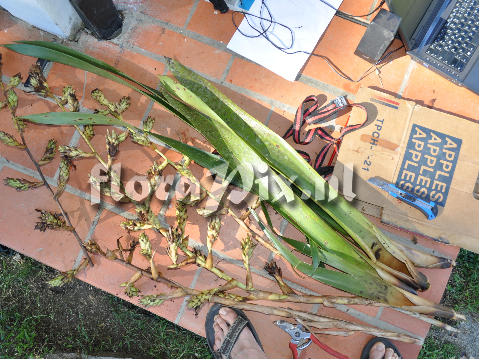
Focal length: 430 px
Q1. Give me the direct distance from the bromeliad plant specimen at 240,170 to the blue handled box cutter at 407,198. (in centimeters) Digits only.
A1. 41.1

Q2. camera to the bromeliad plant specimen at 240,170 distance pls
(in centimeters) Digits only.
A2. 79.8

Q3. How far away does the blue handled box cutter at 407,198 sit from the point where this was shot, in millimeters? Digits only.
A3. 953

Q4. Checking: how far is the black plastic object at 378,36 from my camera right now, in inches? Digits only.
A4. 39.1

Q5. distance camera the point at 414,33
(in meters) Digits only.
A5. 0.987

